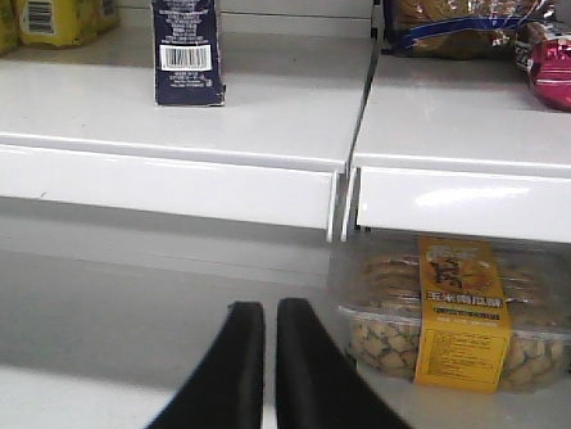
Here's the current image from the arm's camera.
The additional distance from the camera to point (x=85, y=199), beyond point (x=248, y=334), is 23.8 centimeters.
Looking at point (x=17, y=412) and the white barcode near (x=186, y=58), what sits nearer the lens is the white barcode near (x=186, y=58).
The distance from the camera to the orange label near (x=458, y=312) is 56.0 centimeters.
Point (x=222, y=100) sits 39.9 centimeters from the camera.
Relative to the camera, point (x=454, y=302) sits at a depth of 57.2 centimeters.
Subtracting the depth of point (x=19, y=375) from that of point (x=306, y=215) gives -30.3 centimeters.
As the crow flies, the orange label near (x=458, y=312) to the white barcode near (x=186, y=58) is 32.9 centimeters.
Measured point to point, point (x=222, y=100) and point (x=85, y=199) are 11.1 centimeters apart.
